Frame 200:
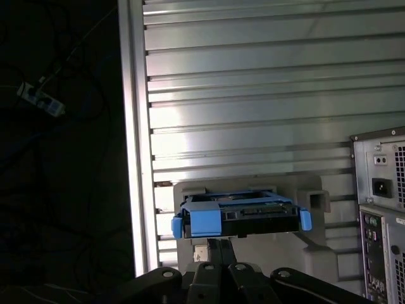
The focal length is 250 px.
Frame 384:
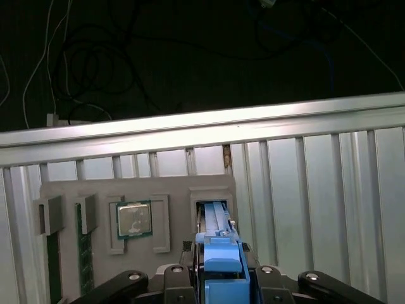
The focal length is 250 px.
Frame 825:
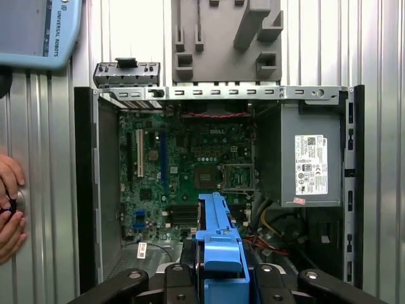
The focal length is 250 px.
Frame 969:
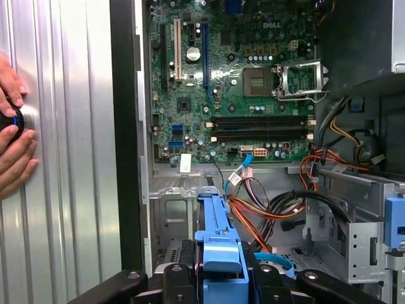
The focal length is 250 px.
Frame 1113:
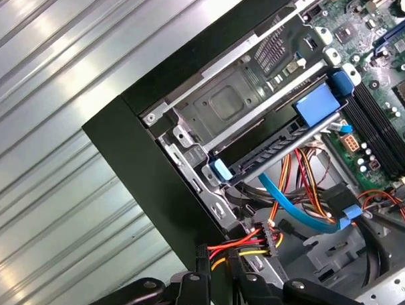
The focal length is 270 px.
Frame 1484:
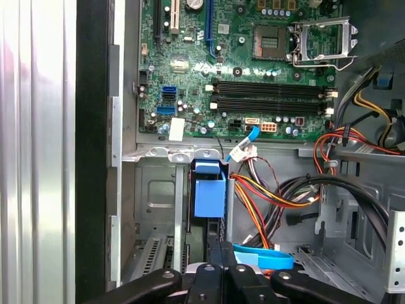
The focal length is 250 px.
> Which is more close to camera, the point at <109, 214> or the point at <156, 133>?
point at <109, 214>
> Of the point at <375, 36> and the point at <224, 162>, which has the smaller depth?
point at <224, 162>
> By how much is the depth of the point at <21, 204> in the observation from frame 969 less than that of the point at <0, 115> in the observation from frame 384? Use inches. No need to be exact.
27
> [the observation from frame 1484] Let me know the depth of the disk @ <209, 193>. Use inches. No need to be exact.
7
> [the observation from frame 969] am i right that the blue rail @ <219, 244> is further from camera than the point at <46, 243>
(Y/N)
N
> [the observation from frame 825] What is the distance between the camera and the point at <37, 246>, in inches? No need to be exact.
19
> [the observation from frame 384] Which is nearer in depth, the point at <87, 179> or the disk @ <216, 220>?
disk @ <216, 220>
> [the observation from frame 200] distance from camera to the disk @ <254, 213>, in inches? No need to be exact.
9
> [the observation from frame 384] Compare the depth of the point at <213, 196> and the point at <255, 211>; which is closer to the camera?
point at <213, 196>
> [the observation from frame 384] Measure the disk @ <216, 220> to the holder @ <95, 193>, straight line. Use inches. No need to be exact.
6
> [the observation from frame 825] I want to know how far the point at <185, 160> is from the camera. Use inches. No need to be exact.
18
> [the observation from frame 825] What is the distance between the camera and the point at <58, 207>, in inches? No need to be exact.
19
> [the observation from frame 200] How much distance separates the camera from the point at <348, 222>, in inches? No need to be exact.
15
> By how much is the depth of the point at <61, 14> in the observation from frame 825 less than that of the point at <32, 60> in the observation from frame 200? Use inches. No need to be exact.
31
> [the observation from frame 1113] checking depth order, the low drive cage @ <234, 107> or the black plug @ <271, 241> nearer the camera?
black plug
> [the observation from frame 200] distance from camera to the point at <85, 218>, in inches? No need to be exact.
47
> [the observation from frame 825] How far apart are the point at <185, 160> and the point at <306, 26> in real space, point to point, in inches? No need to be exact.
14
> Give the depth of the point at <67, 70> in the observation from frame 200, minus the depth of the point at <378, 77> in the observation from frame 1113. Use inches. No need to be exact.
35
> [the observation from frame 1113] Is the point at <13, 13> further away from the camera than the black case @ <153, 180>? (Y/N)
Y
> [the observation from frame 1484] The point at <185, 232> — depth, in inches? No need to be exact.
7
